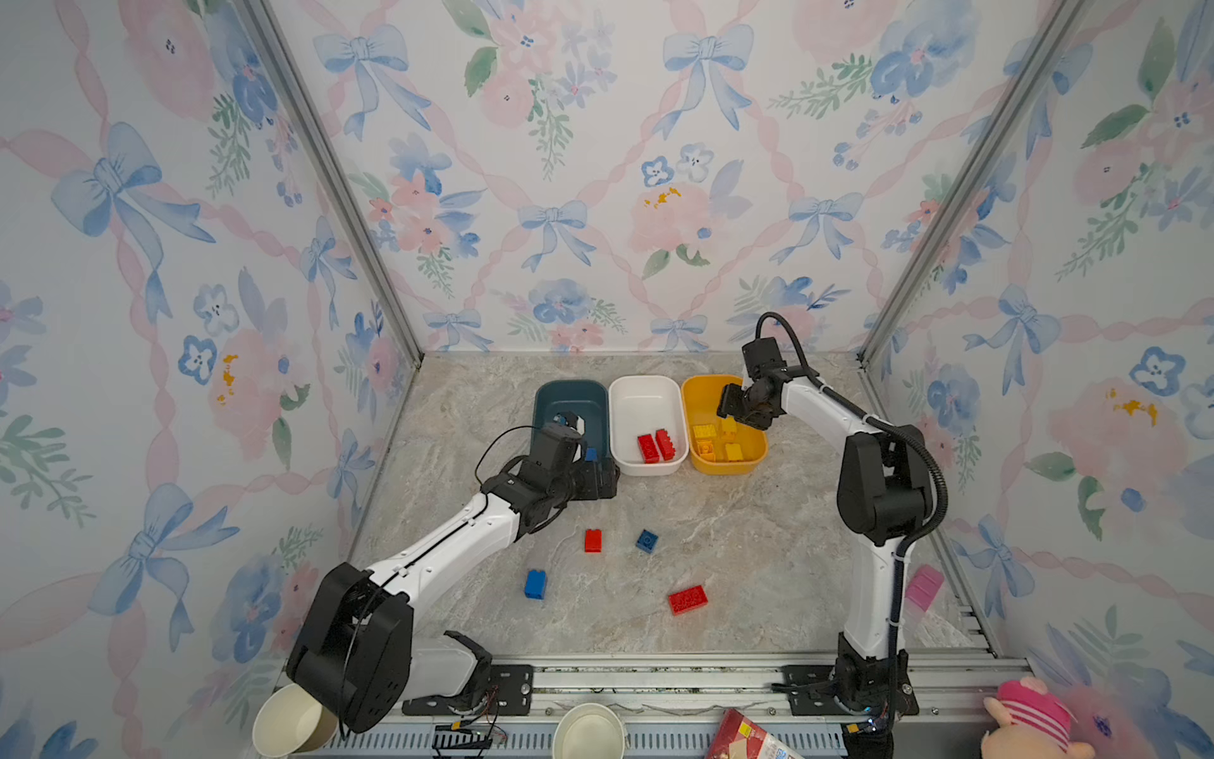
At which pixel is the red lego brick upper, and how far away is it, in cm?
(650, 455), 102.3 cm
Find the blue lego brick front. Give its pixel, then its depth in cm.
(535, 580), 85.3 cm
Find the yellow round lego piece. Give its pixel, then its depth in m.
(704, 446), 1.006 m
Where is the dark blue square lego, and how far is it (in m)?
(647, 540), 0.899 m
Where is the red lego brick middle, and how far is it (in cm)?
(668, 450), 102.4 cm
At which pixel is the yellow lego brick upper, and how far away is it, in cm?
(704, 434), 105.4 cm
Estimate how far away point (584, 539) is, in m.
0.91
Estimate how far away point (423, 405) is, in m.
1.13
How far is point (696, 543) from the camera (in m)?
0.92
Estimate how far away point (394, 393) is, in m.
1.18
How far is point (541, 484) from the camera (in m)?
0.66
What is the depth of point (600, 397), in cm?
106.4
